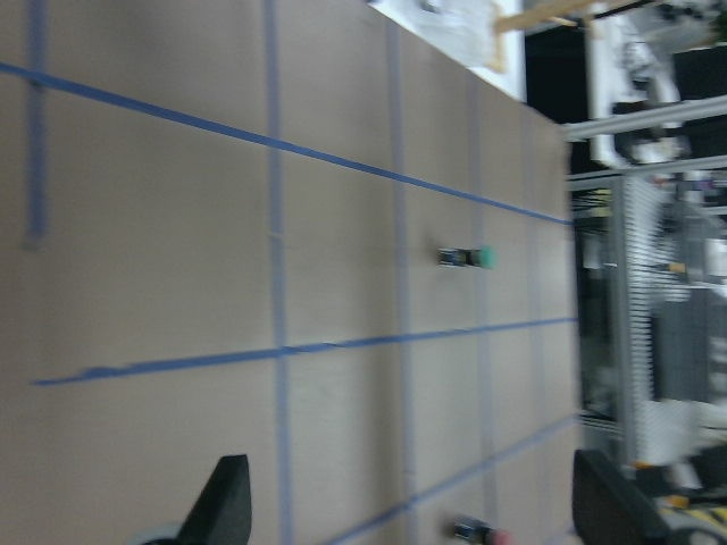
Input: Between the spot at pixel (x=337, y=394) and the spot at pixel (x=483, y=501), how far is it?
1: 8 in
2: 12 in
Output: 2
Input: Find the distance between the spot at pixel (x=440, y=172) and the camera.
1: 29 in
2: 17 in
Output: 1
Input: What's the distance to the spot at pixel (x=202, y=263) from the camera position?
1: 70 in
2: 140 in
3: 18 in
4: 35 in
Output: 3
